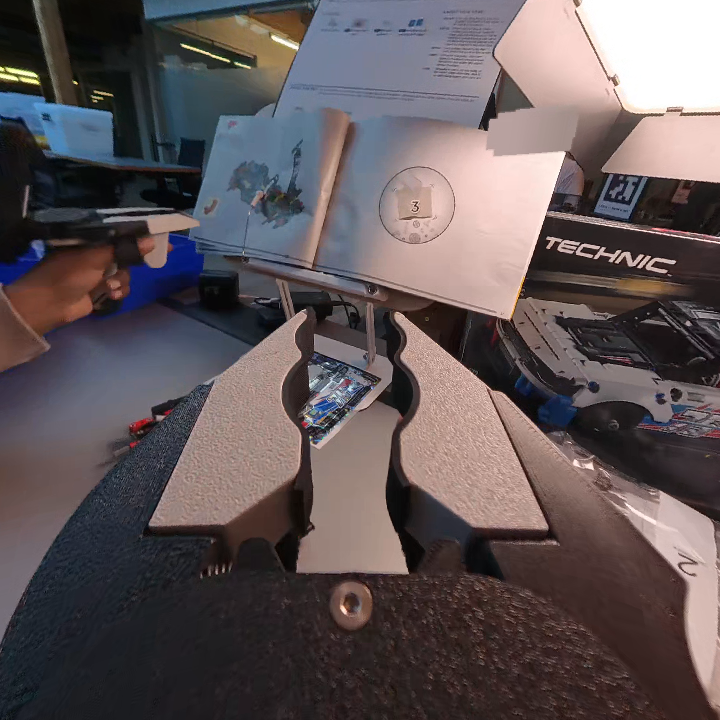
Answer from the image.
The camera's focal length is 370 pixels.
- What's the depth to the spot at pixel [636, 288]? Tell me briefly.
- I'd estimate 14 inches.
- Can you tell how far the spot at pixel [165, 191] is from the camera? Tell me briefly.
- Maybe 132 inches.
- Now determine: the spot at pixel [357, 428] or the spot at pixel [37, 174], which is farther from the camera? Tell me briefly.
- The spot at pixel [37, 174], it's more distant.
